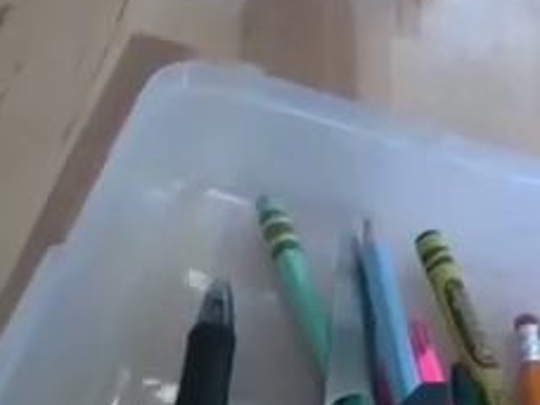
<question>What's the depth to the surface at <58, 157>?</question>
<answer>0.235 m</answer>
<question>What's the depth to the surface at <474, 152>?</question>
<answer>0.213 m</answer>
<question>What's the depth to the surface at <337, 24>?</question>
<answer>0.320 m</answer>
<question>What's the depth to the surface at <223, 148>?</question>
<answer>0.222 m</answer>
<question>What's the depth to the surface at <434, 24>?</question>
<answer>0.338 m</answer>
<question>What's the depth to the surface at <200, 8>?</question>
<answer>0.309 m</answer>
